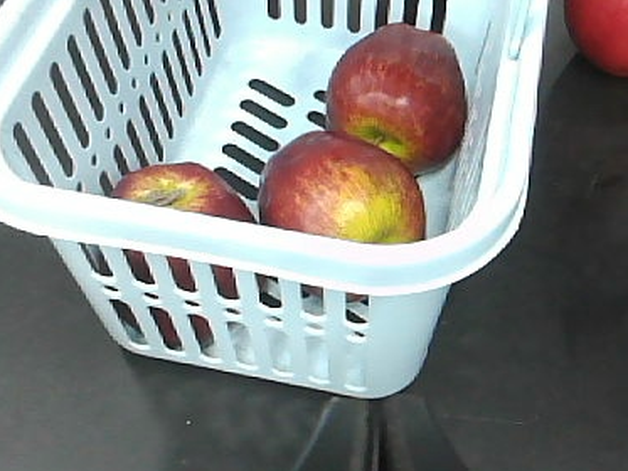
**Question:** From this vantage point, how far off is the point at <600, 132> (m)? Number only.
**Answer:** 0.492

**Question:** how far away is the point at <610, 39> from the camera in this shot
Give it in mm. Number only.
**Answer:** 482

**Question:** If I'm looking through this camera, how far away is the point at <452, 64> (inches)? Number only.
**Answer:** 17.8

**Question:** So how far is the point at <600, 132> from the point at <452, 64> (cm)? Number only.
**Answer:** 10.9

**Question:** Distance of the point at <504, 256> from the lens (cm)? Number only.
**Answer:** 43.9

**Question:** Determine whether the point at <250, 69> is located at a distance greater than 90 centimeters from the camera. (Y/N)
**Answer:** N

